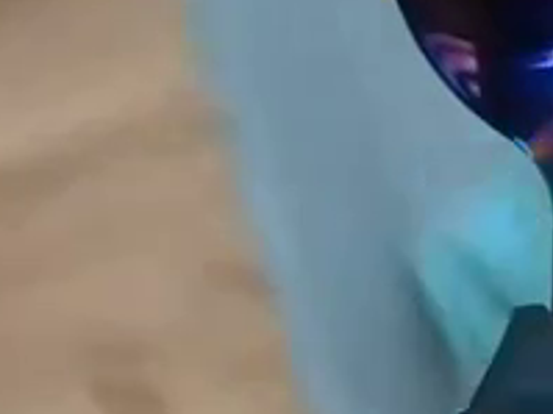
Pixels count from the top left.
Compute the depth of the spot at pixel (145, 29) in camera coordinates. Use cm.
19.7 centimetres

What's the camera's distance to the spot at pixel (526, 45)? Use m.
0.100 metres

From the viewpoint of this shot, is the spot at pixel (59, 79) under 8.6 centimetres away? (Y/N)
N

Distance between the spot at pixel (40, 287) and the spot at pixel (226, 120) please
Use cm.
6.8 centimetres

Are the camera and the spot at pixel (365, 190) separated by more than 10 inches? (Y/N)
N

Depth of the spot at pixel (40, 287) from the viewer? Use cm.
22.5 centimetres

